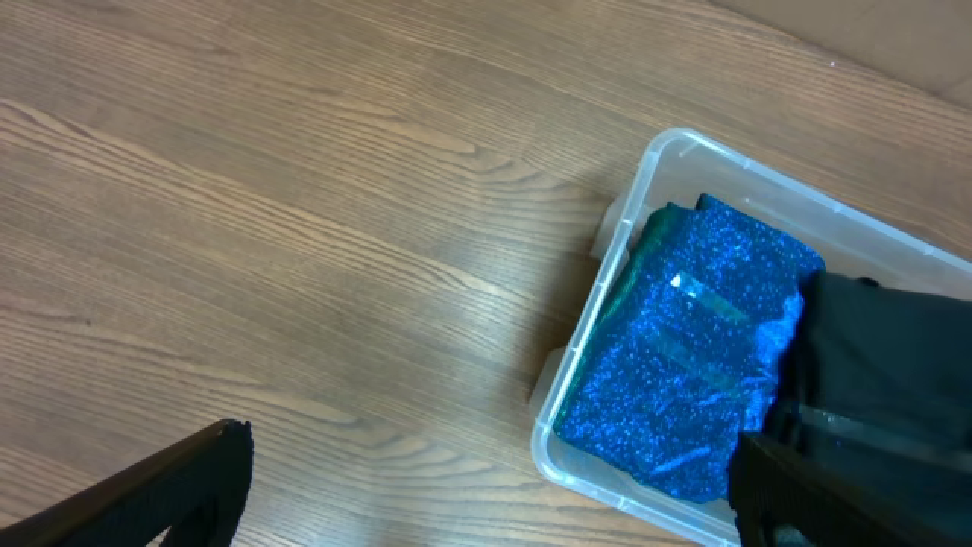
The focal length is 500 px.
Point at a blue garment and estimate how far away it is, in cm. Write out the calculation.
Position in the image: (673, 386)
Endpoints: (629, 471), (755, 219)
Size in pixels = √((755 - 629)² + (471 - 219)²) = 282 px
Real size ≈ 21.1 cm
Distance = focal length · real size / size in pixels = 500 · 21.1 / 282 = 37.4 cm
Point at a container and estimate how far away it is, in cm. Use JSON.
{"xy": [690, 167], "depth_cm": 39.5}
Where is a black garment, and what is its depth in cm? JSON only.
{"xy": [875, 365], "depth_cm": 36.0}
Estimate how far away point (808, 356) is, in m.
0.367
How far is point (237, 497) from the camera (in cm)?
9.3
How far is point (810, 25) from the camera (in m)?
0.526
